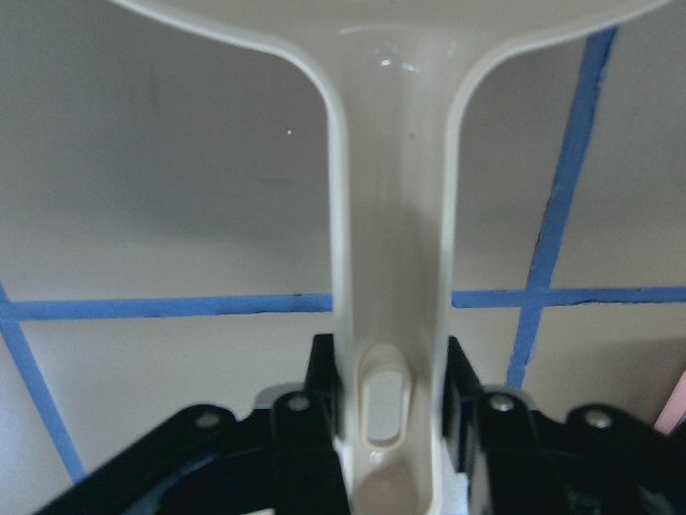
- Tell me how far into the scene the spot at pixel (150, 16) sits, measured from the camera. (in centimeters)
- 16.2 cm.
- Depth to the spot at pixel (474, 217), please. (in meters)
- 0.201 m.
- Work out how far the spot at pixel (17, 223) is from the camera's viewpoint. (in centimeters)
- 19.3 cm.
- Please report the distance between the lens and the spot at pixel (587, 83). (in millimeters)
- 179 mm.
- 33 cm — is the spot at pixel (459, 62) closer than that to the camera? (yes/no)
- Yes.
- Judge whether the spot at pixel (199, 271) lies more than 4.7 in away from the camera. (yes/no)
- Yes.
